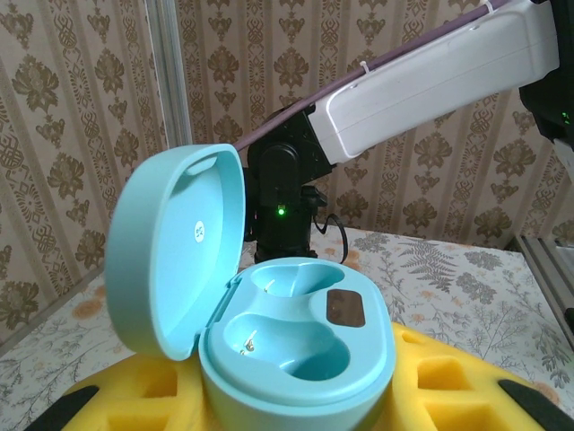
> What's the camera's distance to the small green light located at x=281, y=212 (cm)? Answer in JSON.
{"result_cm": 32.9}
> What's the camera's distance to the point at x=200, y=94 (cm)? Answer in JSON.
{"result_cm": 73.8}
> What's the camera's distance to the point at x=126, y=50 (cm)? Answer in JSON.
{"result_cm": 61.8}
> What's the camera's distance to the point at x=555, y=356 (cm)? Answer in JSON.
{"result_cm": 44.2}
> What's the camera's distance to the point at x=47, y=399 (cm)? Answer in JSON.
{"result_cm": 38.8}
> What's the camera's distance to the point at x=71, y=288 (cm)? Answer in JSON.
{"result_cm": 57.3}
